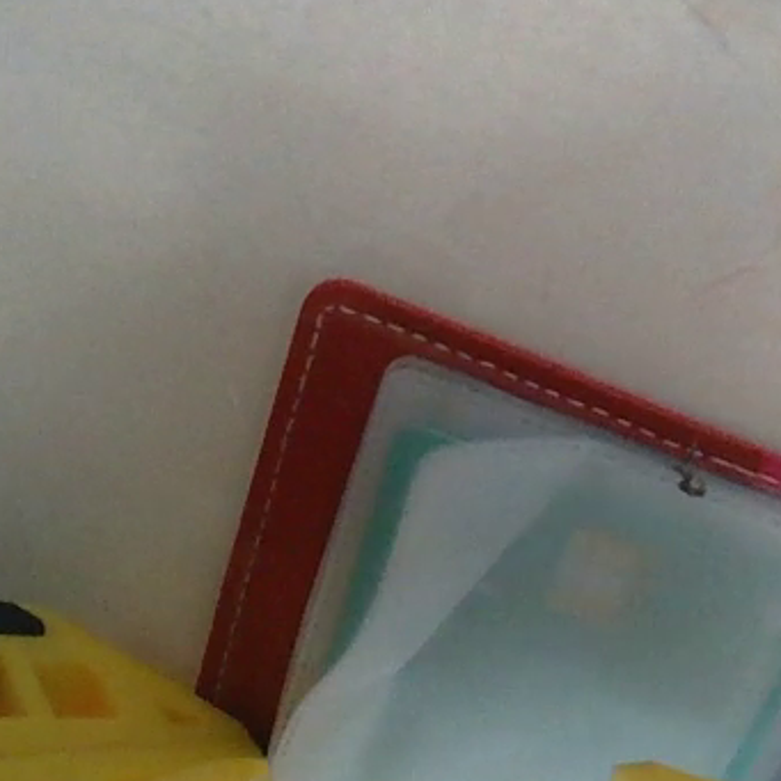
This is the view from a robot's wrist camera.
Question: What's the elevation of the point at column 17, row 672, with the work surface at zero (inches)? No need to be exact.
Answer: 1 in

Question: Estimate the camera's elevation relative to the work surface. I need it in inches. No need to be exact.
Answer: 4 in

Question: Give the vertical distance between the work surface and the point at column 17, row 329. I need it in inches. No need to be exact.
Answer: 0 in

